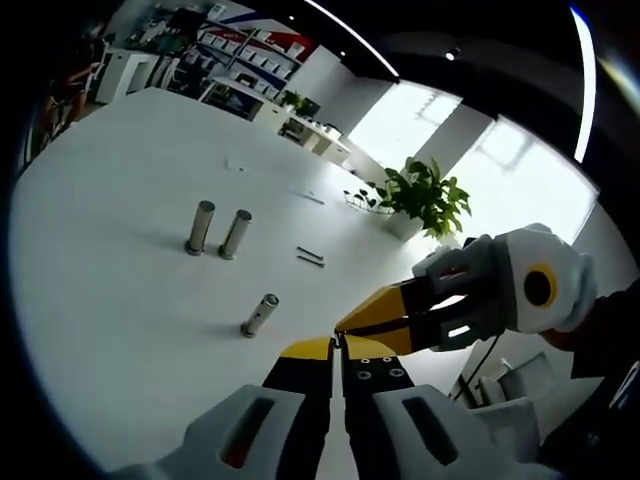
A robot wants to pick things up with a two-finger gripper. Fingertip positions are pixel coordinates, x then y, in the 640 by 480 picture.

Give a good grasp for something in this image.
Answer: [[220, 226], [250, 241]]

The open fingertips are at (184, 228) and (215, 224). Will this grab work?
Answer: Yes

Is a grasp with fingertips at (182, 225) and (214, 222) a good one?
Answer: Yes

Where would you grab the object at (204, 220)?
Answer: [[184, 221], [216, 232]]

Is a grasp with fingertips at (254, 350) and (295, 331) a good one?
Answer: No

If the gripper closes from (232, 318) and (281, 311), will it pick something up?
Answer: Yes

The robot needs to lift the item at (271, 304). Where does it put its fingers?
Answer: [[247, 290], [274, 343]]

